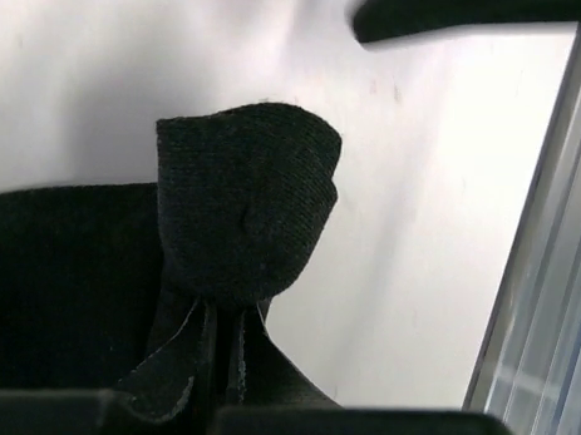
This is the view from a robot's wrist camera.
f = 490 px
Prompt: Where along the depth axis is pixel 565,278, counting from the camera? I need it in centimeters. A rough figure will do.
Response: 31 cm.

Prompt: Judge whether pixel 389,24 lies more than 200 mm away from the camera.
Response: No.

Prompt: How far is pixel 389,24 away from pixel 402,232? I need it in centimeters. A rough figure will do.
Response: 13 cm.

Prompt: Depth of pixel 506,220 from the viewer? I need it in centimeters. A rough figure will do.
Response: 28 cm.

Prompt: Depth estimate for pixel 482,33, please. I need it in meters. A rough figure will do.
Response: 0.27 m.

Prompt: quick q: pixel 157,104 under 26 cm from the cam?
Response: Yes.

